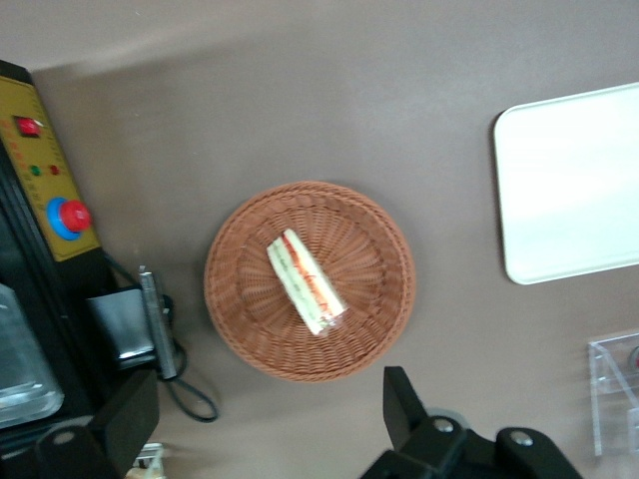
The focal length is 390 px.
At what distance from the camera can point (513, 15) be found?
0.52m

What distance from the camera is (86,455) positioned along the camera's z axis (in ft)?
0.30

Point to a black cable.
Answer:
(191, 400)

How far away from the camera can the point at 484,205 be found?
22.61 inches

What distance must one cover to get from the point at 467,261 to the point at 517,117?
21.9 centimetres

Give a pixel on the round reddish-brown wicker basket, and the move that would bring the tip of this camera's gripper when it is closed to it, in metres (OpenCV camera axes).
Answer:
(240, 319), offset (-0.111, 0.060, 0.413)

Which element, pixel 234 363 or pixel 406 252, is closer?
pixel 406 252

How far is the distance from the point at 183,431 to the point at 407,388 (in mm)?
639

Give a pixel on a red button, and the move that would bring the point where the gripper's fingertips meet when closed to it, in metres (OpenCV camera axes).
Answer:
(78,216), offset (-0.304, -0.089, 0.335)

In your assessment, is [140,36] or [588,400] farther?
[588,400]

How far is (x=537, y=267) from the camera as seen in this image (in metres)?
0.59

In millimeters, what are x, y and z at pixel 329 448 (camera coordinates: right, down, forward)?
(13, 349, 658)

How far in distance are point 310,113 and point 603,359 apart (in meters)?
0.61

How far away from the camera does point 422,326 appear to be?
2.014ft

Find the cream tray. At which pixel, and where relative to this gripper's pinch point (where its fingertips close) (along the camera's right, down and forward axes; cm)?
(569, 191), offset (37.8, -13.2, 40.6)

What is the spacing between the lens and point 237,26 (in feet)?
1.70

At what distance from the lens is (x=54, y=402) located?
45.2 cm

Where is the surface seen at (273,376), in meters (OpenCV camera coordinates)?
(-0.080, 0.215, 0.628)

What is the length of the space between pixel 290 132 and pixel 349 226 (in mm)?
158

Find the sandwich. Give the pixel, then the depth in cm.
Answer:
(305,281), 49.6 cm

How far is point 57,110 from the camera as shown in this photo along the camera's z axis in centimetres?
53.3
